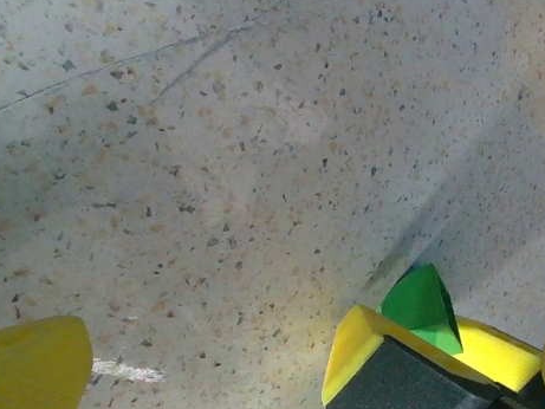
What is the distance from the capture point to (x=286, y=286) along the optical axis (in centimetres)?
17.7

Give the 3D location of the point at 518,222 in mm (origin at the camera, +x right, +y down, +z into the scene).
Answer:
(155, 12, 279)

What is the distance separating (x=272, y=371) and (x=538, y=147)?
0.206 metres

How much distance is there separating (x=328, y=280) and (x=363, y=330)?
28mm

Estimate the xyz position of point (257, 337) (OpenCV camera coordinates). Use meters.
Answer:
(-0.005, 0.049, 0.176)

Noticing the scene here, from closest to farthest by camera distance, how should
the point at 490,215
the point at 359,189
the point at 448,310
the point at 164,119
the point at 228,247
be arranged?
the point at 164,119, the point at 228,247, the point at 359,189, the point at 448,310, the point at 490,215

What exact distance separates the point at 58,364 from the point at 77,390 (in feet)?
0.034

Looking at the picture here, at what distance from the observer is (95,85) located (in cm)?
11.6

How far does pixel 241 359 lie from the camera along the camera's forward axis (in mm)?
175

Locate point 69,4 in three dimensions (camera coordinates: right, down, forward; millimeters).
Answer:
(-47, -47, 107)

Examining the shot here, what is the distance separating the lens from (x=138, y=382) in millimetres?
152

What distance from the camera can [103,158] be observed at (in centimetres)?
12.3

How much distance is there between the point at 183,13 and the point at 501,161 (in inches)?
7.75

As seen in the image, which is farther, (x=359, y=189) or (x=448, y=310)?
(x=448, y=310)

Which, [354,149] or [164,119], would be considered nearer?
[164,119]

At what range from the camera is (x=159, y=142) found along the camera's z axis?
5.13 inches

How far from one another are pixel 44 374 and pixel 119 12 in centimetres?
8.2

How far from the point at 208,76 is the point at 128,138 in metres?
0.029

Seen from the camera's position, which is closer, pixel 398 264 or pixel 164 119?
pixel 164 119

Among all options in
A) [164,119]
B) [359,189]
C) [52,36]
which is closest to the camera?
[52,36]

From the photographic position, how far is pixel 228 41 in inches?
5.20

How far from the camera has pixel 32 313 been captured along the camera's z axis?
12.6cm

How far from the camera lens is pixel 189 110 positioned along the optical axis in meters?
0.132
